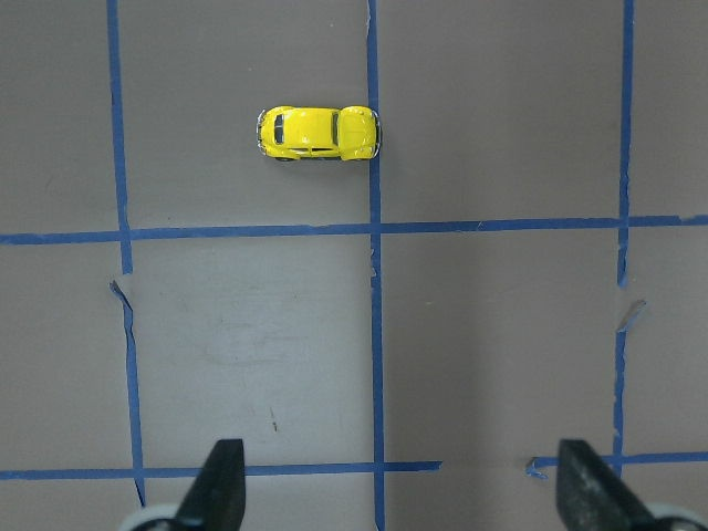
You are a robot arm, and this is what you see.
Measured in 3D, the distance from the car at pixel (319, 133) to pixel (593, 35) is 10.9 inches.
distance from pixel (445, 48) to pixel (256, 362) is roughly 13.9 inches
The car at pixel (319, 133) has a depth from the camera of 17.7 inches.
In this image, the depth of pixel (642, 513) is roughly 4.3 inches.
